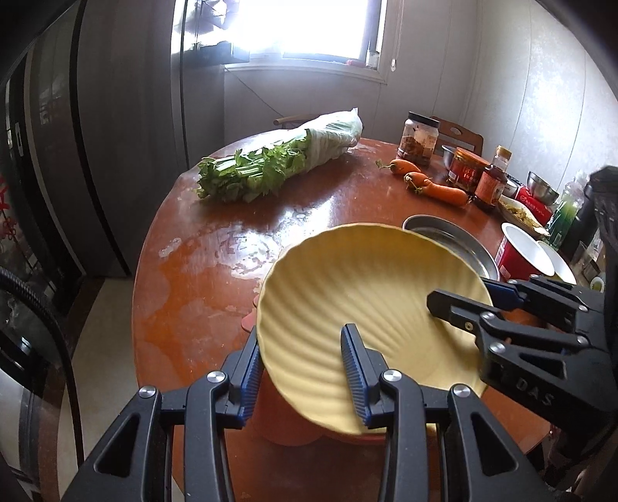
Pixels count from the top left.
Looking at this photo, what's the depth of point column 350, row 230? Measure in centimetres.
16.3 centimetres

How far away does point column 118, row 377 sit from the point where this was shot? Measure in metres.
0.697 metres

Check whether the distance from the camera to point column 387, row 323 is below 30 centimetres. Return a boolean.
true

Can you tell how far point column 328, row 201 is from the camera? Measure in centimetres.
31.7 centimetres

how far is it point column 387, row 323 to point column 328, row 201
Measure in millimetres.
216 millimetres

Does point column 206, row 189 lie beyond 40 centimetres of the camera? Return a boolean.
false

